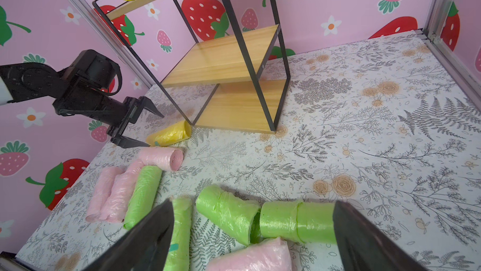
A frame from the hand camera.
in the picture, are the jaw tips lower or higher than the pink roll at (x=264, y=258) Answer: higher
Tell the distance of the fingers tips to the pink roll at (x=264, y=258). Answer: 22.7 cm
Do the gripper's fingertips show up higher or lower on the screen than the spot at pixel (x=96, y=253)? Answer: higher
